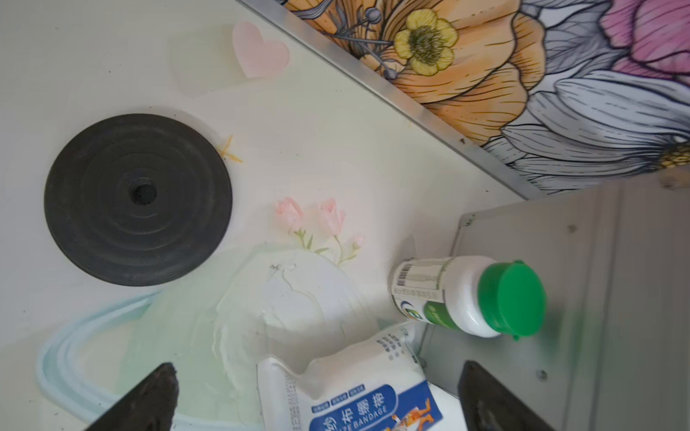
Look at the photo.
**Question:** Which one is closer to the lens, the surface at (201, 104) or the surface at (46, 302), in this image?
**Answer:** the surface at (46, 302)

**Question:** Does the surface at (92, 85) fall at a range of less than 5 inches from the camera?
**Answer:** no

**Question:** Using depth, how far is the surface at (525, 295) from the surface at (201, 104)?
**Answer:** 10.3 inches

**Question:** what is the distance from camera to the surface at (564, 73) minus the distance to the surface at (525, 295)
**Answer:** 3.1 inches

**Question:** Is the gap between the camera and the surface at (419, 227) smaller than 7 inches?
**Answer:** no

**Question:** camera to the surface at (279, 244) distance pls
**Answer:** 9.2 inches

